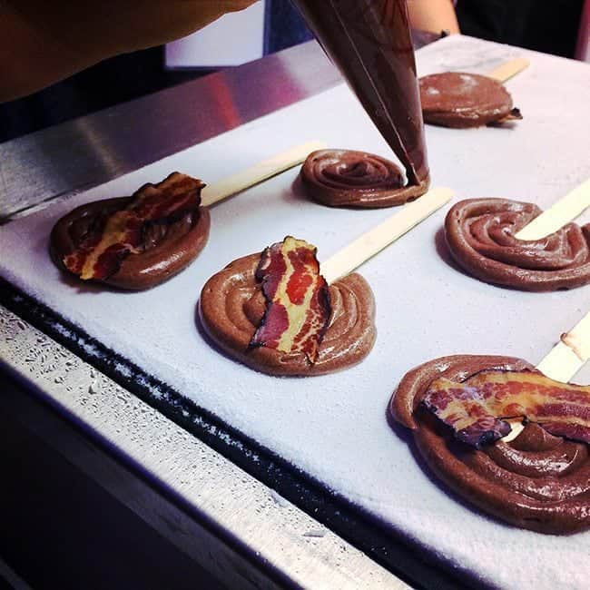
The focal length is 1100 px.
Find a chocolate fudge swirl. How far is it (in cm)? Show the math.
Position in the image: (248, 309)
Opposite edges: (199, 307), (375, 336)
Apparent size = √((375 - 199)² + (336 - 307)²) = 178 px
Real size ≈ 6.9 cm
Distance = focal length × real size / apparent size = 1100 × 6.9 / 178 = 42.6 cm
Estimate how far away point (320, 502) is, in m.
0.37
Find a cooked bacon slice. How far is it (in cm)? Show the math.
Position in the image: (132, 225)
Opposite edges: (71, 270), (194, 178)
Apparent size = √((194 - 71)² + (270 - 178)²) = 154 px
Real size ≈ 6.6 cm
Distance = focal length × real size / apparent size = 1100 × 6.6 / 154 = 47.1 cm
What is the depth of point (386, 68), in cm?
41.6
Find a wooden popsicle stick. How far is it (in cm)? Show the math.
Position in the image: (384, 234)
Opposite edges: (323, 275), (449, 189)
Apparent size = √((449 - 323)² + (275 - 189)²) = 153 px
Real size ≈ 6.7 cm
Distance = focal length × real size / apparent size = 1100 × 6.7 / 153 = 48.2 cm
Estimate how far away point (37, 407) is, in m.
0.41
